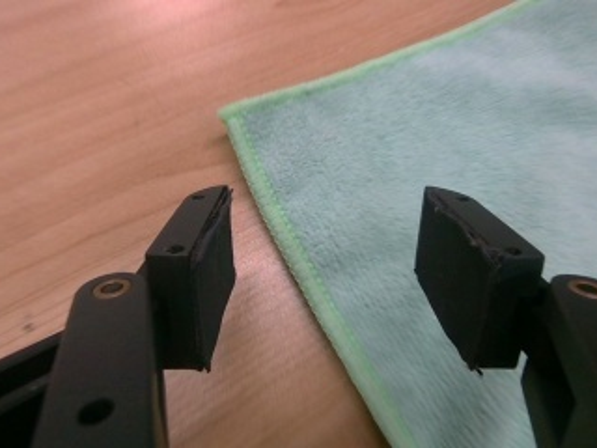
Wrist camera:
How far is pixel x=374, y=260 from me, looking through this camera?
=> 14.2 cm
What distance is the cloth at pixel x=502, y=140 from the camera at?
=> 16.5 cm
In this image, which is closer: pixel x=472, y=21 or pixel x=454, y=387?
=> pixel x=454, y=387
